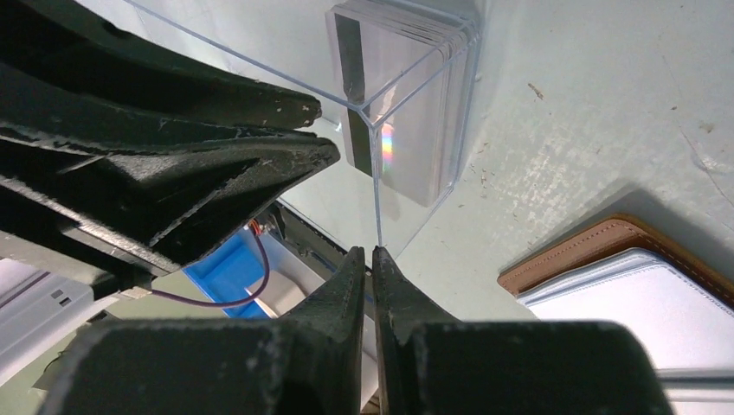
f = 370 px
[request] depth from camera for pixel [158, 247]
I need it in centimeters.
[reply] 13.6 centimeters
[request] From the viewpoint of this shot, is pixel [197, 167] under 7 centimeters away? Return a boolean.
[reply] false
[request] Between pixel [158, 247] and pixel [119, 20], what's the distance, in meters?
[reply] 0.359 meters
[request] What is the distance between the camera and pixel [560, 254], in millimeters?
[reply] 172 millimeters
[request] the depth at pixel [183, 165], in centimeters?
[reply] 12.3 centimeters
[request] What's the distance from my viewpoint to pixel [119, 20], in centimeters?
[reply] 37.2 centimeters
